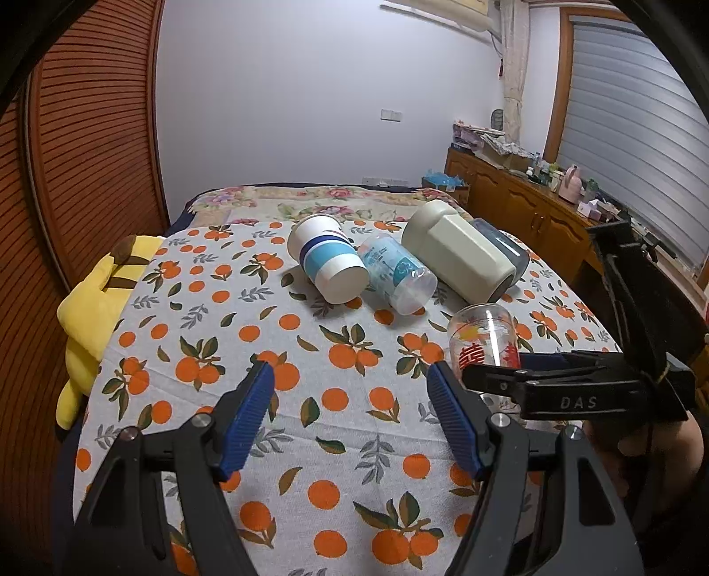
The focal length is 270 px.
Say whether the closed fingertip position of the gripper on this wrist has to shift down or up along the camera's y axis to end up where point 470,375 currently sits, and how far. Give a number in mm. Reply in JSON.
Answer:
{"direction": "down", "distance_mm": 21}

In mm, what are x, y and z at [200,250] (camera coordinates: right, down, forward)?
(-216, -63, 340)

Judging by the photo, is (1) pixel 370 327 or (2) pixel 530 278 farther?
(2) pixel 530 278

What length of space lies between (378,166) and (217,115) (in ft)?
4.535

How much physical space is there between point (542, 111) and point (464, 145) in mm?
785

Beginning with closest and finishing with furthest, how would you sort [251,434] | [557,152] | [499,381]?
[251,434]
[499,381]
[557,152]

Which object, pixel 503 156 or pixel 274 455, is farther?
pixel 503 156

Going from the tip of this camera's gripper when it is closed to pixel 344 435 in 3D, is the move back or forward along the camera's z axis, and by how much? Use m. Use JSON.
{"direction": "forward", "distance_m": 0.048}

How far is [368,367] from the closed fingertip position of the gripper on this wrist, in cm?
10.4

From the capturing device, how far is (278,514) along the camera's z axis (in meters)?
0.126

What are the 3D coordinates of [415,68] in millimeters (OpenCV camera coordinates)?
(504, -1819, 1577)

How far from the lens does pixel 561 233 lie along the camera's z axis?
1.155 meters

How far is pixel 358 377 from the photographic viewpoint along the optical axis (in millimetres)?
221

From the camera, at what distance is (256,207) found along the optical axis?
3.549 feet

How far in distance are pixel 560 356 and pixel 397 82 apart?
2.275 meters

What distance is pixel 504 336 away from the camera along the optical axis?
18.4 cm

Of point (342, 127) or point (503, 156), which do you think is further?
point (342, 127)

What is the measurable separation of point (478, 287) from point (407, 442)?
0.181m

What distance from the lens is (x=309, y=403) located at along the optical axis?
19.6 cm

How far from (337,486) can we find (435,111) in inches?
98.81

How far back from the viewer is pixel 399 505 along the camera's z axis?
0.140 metres

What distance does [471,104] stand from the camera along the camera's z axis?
6.045 ft

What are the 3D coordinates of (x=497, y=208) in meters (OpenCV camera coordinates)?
(1.012, -0.601, 1.651)

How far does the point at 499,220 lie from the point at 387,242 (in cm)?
172.9

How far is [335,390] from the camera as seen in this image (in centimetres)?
20.8

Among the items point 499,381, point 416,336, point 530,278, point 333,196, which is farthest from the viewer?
point 333,196

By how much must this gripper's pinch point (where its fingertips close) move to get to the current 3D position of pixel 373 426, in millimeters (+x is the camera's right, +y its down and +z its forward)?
(16, 64, 56)
